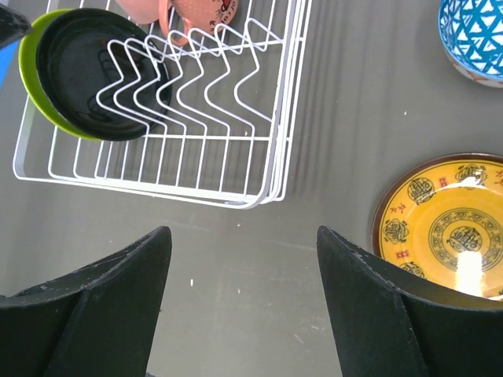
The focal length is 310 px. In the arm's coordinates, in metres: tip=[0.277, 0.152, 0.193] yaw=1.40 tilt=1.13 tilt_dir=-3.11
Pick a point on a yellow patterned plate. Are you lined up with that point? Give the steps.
Yellow patterned plate: at (445, 228)
Spot straight below the gripper: (317, 246)
Gap right in the image ≈ 0.113 m
Gap up in the image ≈ 0.013 m
Image right, in the arm's axes = (cos(yaw), sin(yaw)) = (cos(1.40), sin(1.40)) = (0.170, 0.985)
Image up, in the arm's axes = (-sin(yaw), cos(yaw)) = (-0.985, 0.170)
Move = gap right · image right + gap up · image up = 0.113 · (0.170, 0.985) + 0.013 · (-0.985, 0.170) = (0.006, 0.114) m
New position = tip + move = (0.277, 0.152) + (0.006, 0.114) = (0.283, 0.266) m
Distance to move = √(0.006² + 0.114²) = 0.114 m
Lined up (within 0.02 m)? 0.114 ≥ 0.02, so no
